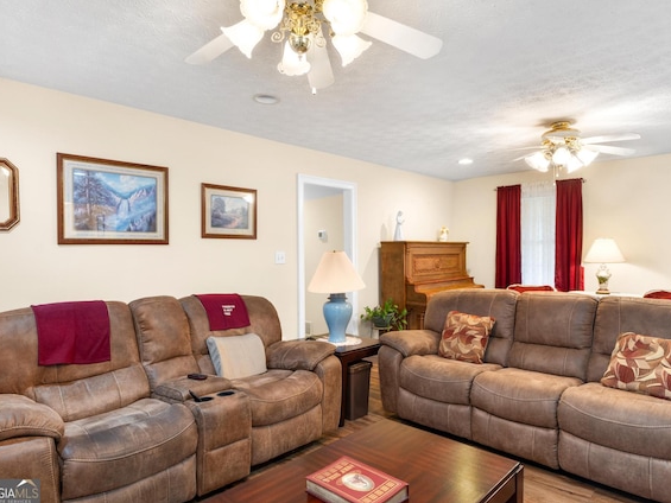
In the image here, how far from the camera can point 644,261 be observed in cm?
495

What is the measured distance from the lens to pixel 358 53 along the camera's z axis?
65.9 inches

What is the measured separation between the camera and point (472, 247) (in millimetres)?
6494

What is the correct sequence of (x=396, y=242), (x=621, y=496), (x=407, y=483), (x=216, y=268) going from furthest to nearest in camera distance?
1. (x=396, y=242)
2. (x=216, y=268)
3. (x=621, y=496)
4. (x=407, y=483)

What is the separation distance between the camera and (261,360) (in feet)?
10.1

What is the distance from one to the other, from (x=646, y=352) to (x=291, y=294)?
9.84 ft

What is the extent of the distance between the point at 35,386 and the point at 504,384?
2752 millimetres

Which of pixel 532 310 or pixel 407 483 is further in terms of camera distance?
pixel 532 310

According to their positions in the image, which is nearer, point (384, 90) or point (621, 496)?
point (621, 496)

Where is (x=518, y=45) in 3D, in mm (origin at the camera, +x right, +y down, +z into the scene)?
(988, -1113, 2225)

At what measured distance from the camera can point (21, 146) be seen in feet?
9.11

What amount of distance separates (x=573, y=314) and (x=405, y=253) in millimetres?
2409

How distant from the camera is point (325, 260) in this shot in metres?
3.42

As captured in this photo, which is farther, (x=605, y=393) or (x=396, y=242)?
(x=396, y=242)

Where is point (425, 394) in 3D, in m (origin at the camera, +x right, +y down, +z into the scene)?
(0.66, 1.04, 3.02)

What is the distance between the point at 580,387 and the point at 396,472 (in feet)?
4.90

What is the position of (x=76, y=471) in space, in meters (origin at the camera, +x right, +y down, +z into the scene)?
(-1.11, 0.94, 1.81)

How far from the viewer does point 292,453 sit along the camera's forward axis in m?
2.79

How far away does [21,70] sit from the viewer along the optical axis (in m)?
2.57

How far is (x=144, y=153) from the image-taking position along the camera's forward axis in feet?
10.9

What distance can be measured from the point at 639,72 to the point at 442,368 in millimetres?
2290

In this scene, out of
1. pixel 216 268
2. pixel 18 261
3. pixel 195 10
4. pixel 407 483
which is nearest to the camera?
pixel 407 483

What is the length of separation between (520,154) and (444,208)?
1.78 metres
